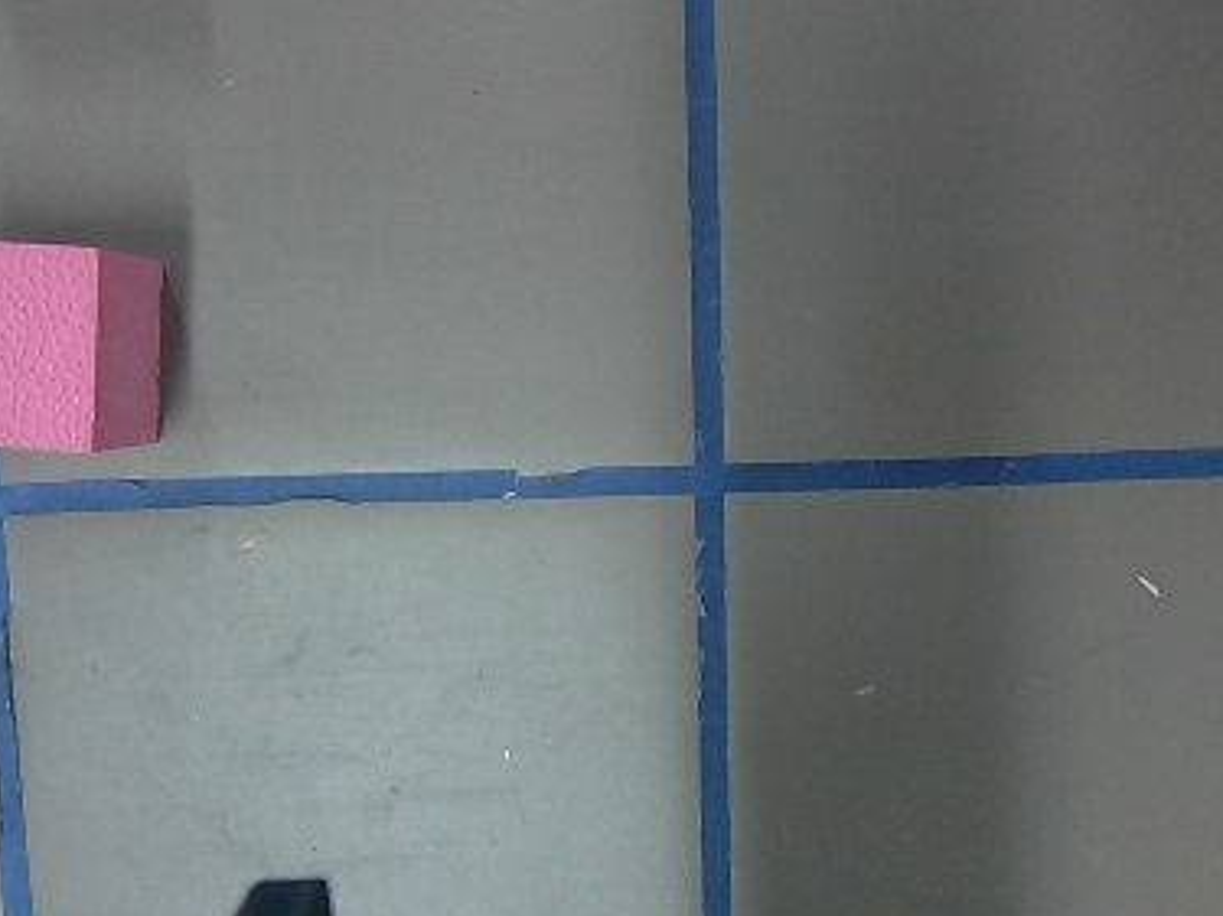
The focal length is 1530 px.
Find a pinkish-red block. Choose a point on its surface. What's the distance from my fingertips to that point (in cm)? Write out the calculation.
Where the fingertips would meet: at (791, 903), depth ≈ 15.9 cm
Pinkish-red block: at (21, 343), depth ≈ 44.0 cm
Ahead = object depth − fingertip depth = 44.0 − 15.9 = 28.1 cm
Right of the fingertips ≈ -20.2 cm
Down from the fingertips ≈ -9.3 cm
Distance = √(ahead² + right² + down²) = √(28.1² + (-20.2)² + (-9.3)²) = 35.8 cm
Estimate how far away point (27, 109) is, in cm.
48.8
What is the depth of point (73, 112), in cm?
48.8
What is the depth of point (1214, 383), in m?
0.507
